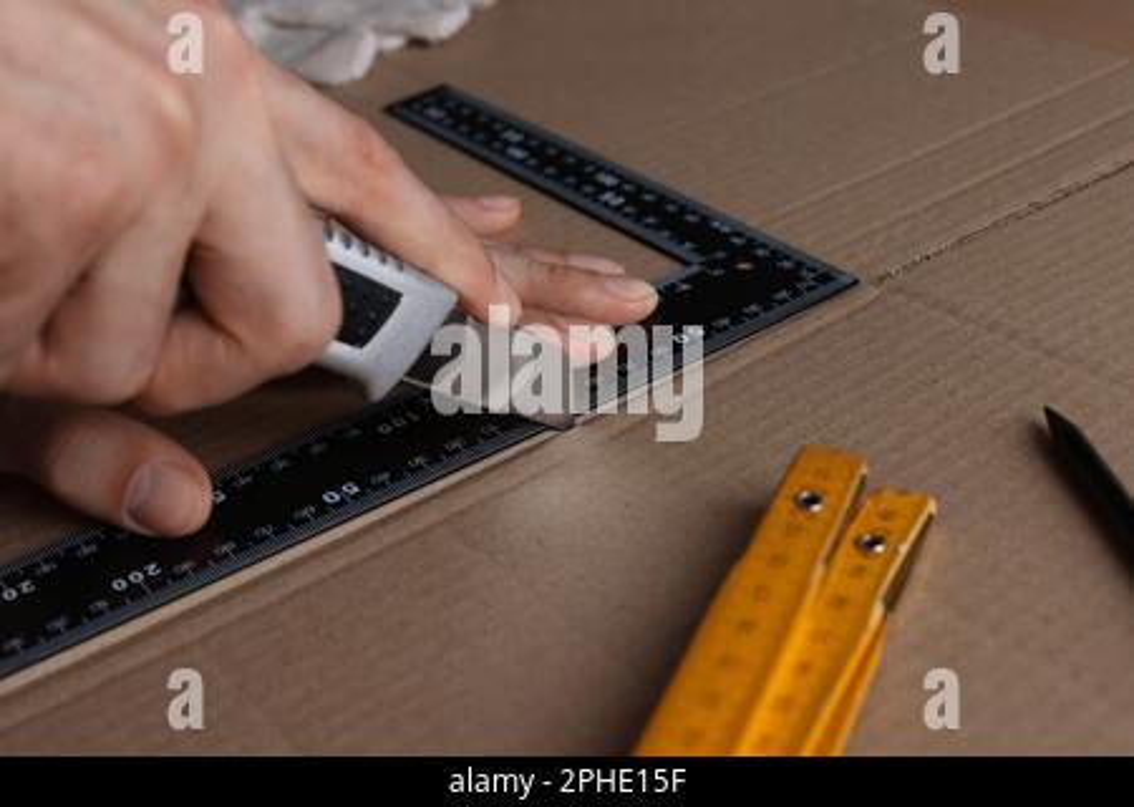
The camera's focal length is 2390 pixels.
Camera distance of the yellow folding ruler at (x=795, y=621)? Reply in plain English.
Approximately 22 inches.

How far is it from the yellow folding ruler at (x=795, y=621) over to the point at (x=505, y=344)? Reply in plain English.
Close to 6 inches.

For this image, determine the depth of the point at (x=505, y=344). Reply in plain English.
Estimated at 27 inches.

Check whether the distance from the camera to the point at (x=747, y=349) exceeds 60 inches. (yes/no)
no

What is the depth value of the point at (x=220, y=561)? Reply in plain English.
It's roughly 25 inches from the lens.

